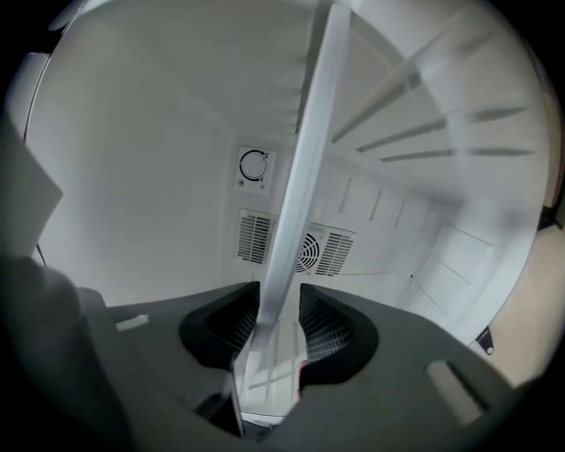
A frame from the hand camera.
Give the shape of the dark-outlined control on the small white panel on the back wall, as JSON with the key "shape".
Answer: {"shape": "circle"}
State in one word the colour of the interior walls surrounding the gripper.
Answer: white
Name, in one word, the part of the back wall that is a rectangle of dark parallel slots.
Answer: vent
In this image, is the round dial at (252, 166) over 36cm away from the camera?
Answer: nope
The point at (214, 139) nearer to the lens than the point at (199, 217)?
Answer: yep
